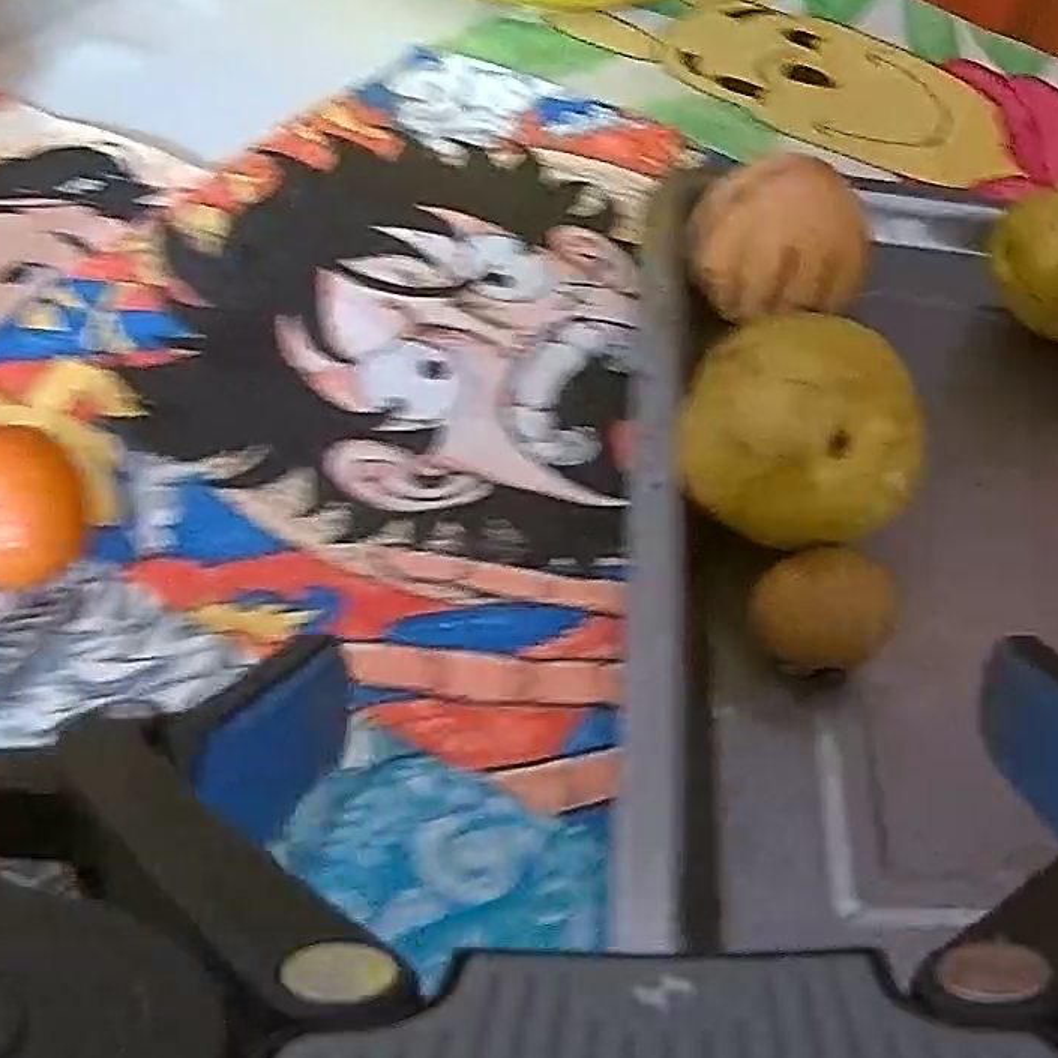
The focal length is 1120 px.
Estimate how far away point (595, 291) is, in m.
0.324
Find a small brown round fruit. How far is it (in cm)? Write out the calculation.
Position in the image: (826, 608)
Endpoints: (749, 610), (896, 610)
Size in pixels = 896 - 749 = 147 px
True size ~ 3.1 cm
Distance = focal length * true size / size in pixels = 1120 * 3.1 / 147 = 23.6 cm
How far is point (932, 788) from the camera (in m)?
0.212
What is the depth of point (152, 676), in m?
0.192
